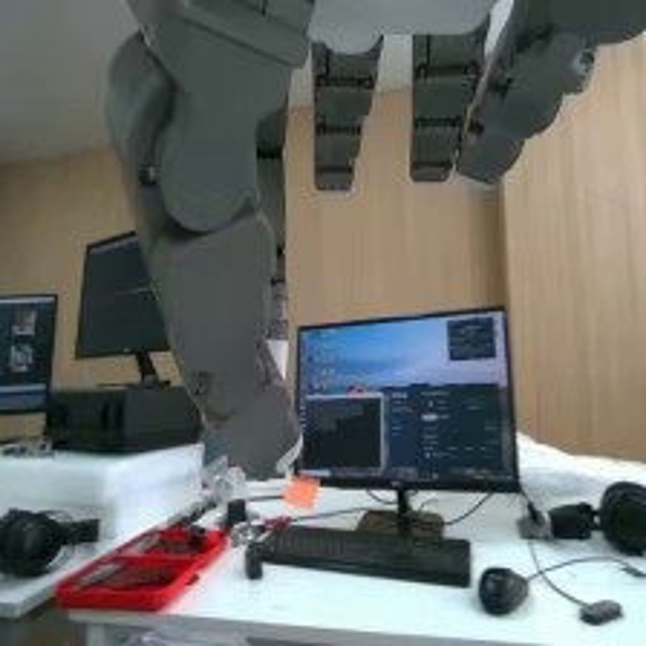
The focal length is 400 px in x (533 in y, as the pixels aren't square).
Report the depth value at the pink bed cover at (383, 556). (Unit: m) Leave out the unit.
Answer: Pink bed cover not found.
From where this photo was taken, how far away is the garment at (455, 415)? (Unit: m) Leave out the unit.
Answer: Not visible.
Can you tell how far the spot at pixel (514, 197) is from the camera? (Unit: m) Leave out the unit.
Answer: 2.41
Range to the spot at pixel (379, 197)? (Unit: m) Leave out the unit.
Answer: 2.81
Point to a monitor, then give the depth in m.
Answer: (410, 396), 0.98 metres
